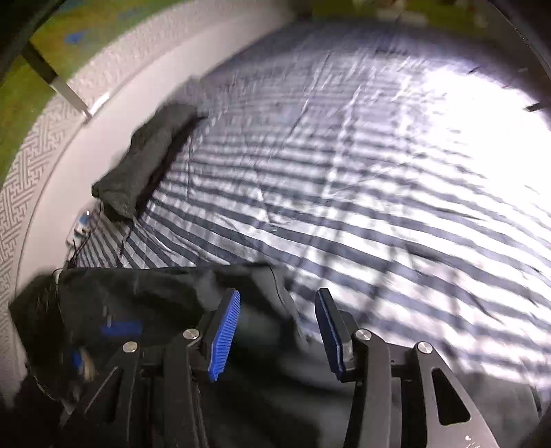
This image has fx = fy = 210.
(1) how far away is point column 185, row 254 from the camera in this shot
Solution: Approximately 23.4 cm
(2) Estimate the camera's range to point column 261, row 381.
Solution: Approximately 13.9 cm
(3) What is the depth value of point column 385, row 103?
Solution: Approximately 21.5 cm
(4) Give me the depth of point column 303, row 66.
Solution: Approximately 33.8 cm
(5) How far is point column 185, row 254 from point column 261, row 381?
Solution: Approximately 16.5 cm
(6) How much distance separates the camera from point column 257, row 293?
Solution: Approximately 17.0 cm
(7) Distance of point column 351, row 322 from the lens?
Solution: Approximately 8.3 cm
